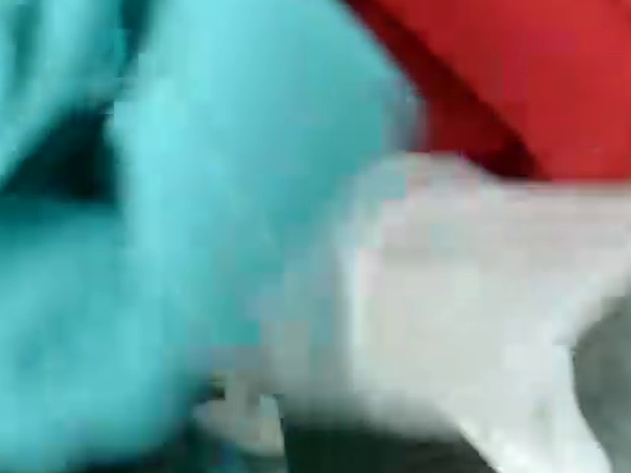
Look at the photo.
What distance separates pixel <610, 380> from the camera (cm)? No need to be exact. 17 cm
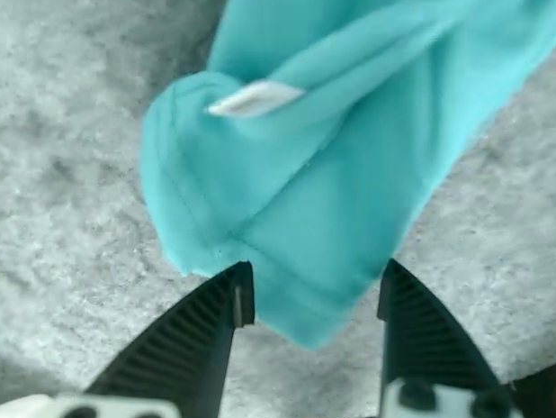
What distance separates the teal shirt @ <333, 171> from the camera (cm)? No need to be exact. 13 cm
